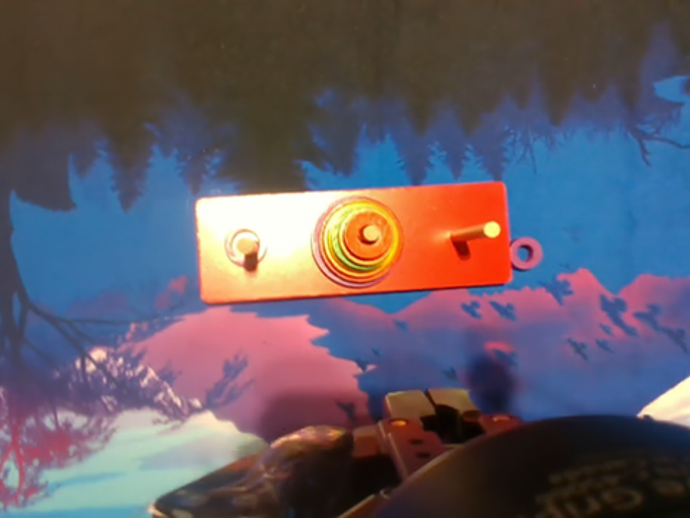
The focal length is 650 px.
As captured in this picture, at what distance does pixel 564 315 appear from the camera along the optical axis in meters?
0.40

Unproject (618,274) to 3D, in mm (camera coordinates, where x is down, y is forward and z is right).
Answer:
(9, 400, 164)

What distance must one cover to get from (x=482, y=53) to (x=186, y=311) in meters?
0.23

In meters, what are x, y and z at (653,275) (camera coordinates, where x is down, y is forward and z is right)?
(0.010, 0.402, 0.185)

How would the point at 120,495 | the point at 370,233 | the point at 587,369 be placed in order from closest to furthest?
the point at 370,233
the point at 120,495
the point at 587,369

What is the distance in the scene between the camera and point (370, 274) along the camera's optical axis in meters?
0.35

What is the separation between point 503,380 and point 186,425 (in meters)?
0.19

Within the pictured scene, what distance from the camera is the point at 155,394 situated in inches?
14.37

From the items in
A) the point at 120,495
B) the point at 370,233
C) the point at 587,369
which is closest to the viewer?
the point at 370,233

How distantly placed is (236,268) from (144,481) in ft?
0.43

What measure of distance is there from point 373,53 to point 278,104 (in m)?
0.06

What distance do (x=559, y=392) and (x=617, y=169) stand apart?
138 millimetres

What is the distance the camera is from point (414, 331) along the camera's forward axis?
38.4 centimetres

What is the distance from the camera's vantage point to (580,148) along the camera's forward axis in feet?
1.31

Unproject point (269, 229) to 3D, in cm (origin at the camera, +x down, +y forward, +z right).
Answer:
(-1.7, 36.8, -4.3)

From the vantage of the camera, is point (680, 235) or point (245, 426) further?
point (680, 235)

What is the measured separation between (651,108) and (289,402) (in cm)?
28.0

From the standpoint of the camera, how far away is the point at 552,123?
0.40 metres

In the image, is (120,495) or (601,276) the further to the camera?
(601,276)

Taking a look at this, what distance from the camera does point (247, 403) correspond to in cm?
37.1

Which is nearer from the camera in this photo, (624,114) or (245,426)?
(245,426)

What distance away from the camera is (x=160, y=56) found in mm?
373

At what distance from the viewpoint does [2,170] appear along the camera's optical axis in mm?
360
